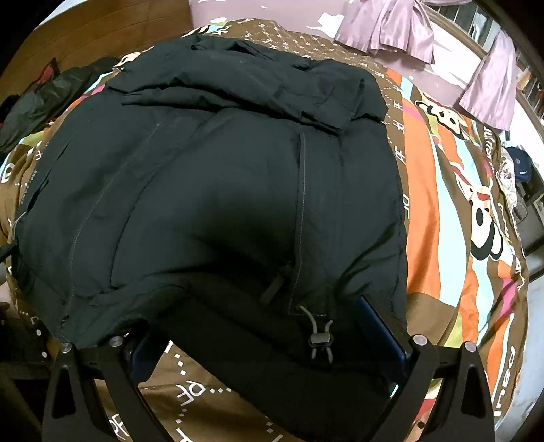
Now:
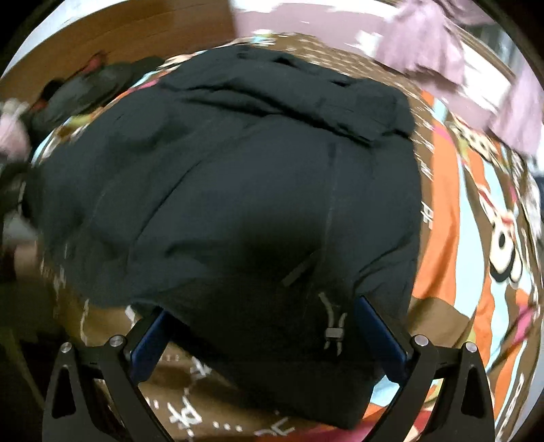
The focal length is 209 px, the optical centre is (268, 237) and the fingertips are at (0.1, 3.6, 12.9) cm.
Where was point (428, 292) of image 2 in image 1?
[412, 286]
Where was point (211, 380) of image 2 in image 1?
[201, 405]
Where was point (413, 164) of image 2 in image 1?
[388, 150]
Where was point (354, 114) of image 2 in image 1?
[318, 101]
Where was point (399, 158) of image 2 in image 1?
[371, 145]
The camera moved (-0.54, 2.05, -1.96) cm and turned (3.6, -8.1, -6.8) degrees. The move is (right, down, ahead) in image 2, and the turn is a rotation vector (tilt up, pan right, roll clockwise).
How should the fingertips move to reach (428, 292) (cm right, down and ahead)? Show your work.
Same point in image 1: (412, 286)
Lens distortion: large, but it mostly cancels out here
Corrected for the turn = (412, 286) rotated by (-3.6, 8.1, 6.8) degrees = (455, 328)
Parallax in y = 328 - 292 = 36 px
Pixels from centre = 328 - 237 = 91 px
Depth = (focal length * move down - pixels from centre * move ahead) / parallax = (209 * 2.05 - 91 * (-1.96)) / 36 = (428.45 - (-178.36)) / 36 = 606.81 / 36 = 16.9 cm
Right of the camera ≈ 17.1 cm
Down from the camera ≈ 5.8 cm
Offset = (right, down, depth) - fingertips = (17.1, 5.8, 16.9) - (0.1, 3.6, 12.9) = (17.0, 2.2, 4.0) cm
Between the fingers? no
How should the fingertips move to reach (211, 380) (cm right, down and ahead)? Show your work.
Same point in image 1: (201, 405)
Lens distortion: too large to triangulate
Depth by eye ≈ 13.5 cm
Right of the camera ≈ -4.6 cm
Down from the camera ≈ 11.5 cm
Offset = (right, down, depth) - fingertips = (-4.6, 11.5, 13.5) - (0.1, 3.6, 12.9) = (-4.7, 7.9, 0.6) cm
Between the fingers? no
